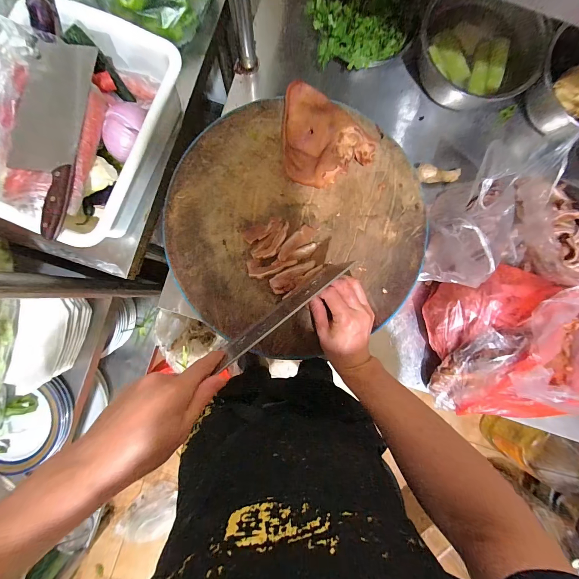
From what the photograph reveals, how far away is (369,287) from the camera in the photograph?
0.459 m

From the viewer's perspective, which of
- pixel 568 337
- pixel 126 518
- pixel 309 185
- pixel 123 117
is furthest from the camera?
pixel 126 518

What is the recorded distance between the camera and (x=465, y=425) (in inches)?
55.42

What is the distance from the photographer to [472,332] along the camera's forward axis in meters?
0.524

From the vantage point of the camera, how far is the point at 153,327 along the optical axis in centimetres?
112.7

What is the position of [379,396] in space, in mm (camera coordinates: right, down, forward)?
(119, 141, 377)

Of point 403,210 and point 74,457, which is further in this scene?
point 403,210

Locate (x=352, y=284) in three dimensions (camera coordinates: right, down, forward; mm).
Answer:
(91, -8, 411)

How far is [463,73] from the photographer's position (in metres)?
0.606

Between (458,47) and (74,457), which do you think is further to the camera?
(458,47)

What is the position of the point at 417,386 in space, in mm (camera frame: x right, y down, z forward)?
(275, 210, 617)

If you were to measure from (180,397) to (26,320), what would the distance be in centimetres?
65.8

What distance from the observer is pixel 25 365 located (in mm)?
694

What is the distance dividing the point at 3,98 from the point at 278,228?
19.58 inches

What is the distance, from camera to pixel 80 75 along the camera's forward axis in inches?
19.74

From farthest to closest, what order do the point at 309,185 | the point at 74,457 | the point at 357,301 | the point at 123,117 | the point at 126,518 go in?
the point at 126,518 > the point at 123,117 > the point at 309,185 > the point at 357,301 > the point at 74,457

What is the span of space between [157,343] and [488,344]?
104.8cm

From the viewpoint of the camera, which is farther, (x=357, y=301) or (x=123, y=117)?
(x=123, y=117)

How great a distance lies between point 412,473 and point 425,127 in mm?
696

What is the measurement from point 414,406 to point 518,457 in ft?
4.185

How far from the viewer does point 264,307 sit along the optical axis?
453mm

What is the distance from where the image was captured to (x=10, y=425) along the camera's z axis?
675 mm

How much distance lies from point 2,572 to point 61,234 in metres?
0.420
